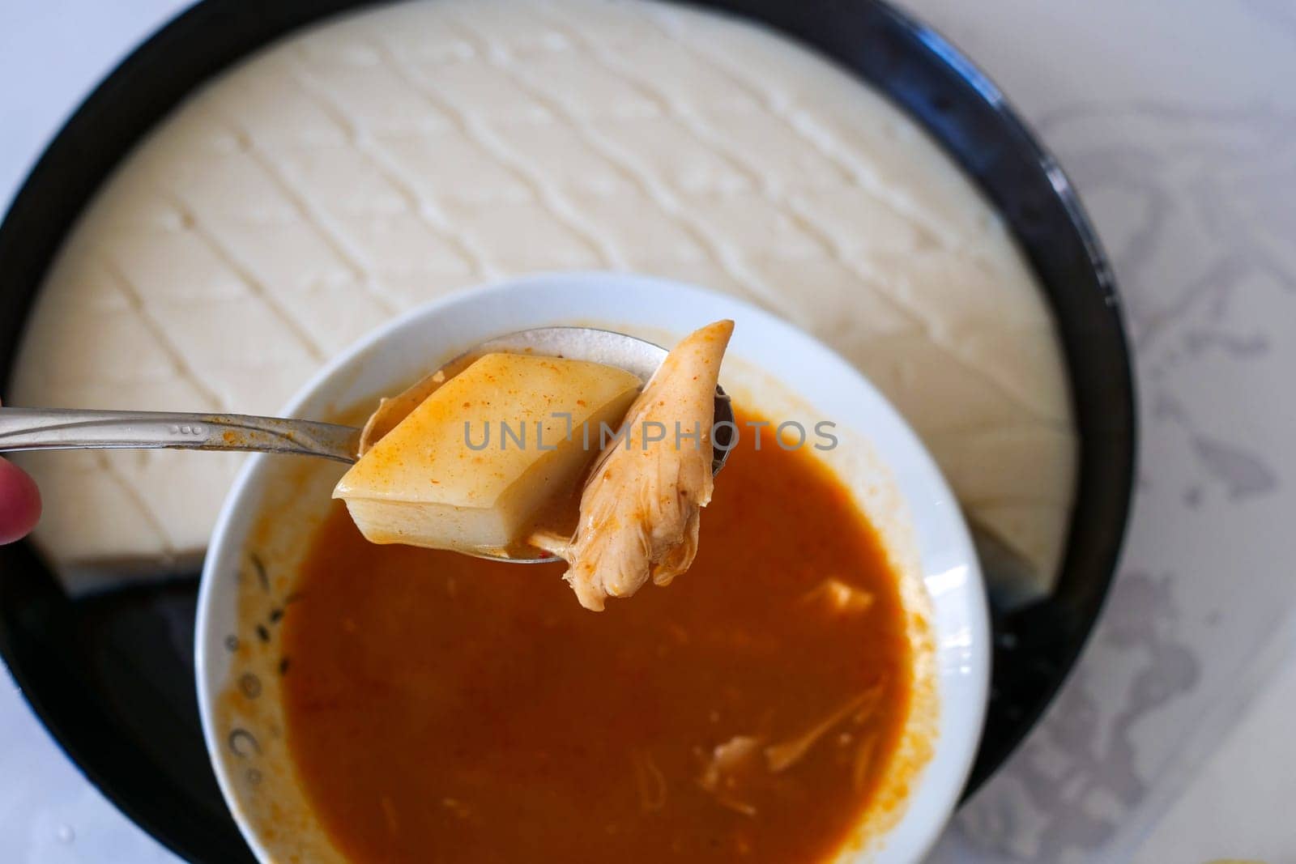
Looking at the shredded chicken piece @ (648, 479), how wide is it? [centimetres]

~1.9 cm

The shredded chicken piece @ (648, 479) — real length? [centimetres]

~5.0 cm

